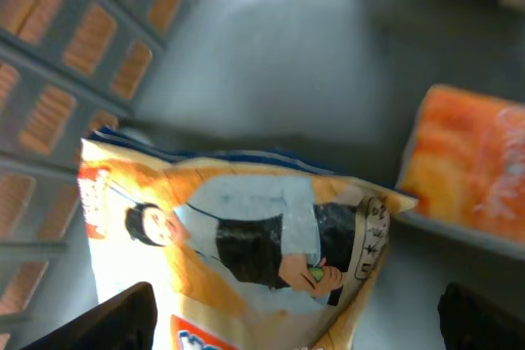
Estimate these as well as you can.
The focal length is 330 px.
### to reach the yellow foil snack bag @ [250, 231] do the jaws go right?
Nope

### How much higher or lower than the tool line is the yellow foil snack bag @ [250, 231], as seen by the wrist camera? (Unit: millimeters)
Up 17 mm

